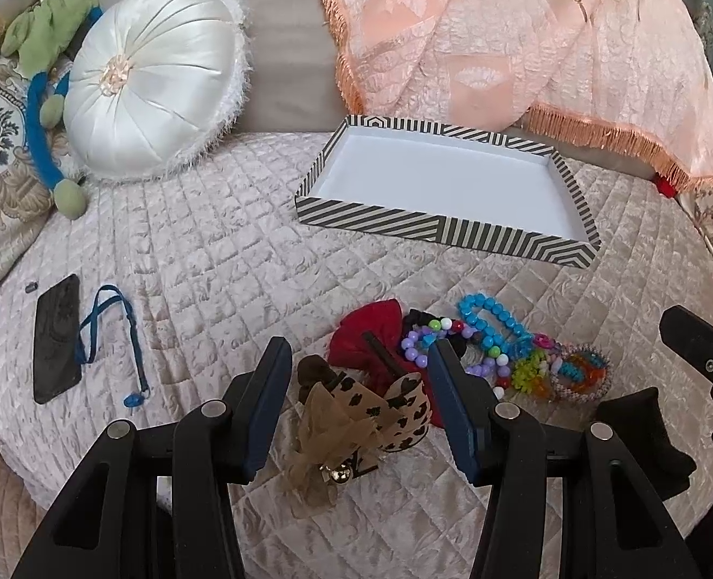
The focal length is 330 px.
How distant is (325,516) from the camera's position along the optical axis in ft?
0.589

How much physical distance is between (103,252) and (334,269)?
30.8 cm

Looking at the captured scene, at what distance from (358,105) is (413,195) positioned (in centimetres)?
22.5

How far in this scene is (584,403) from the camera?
21.1 cm

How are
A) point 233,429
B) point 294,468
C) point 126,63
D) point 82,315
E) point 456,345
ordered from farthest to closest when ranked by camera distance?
point 126,63 → point 82,315 → point 456,345 → point 294,468 → point 233,429

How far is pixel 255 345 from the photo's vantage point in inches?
10.24

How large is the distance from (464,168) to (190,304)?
1.245ft

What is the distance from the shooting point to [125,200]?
1.339 ft

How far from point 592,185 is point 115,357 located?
2.167 feet

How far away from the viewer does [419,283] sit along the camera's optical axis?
30.1cm

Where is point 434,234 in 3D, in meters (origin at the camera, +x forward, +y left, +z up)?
(0.322, -0.077, 0.054)

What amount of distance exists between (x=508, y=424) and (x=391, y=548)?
0.534 feet

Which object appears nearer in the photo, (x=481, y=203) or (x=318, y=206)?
(x=318, y=206)

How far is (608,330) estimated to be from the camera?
0.255m

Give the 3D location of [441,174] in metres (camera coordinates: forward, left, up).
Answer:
(0.410, -0.112, 0.150)

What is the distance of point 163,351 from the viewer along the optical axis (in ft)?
0.815

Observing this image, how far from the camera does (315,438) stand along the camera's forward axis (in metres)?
0.146

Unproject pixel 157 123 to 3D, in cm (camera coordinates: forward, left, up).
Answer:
(38.1, 29.2, 23.7)

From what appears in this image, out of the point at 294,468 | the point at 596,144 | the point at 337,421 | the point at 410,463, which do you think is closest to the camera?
the point at 337,421

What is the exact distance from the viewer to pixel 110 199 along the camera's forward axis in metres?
0.416

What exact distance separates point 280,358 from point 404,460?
0.143 meters

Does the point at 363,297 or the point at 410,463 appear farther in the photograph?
the point at 363,297

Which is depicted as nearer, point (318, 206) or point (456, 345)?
point (456, 345)
